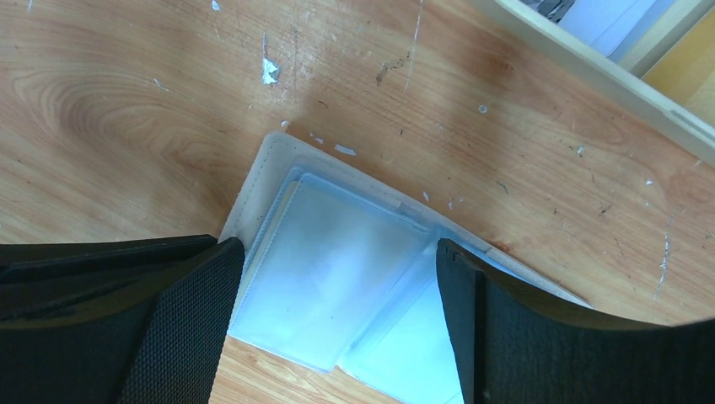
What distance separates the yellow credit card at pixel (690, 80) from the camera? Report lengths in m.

0.118 metres

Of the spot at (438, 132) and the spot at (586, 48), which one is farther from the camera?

the spot at (438, 132)

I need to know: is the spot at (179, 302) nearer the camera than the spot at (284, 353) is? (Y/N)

Y

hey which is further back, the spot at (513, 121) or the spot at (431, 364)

the spot at (431, 364)

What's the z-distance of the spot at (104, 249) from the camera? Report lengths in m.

0.125 metres

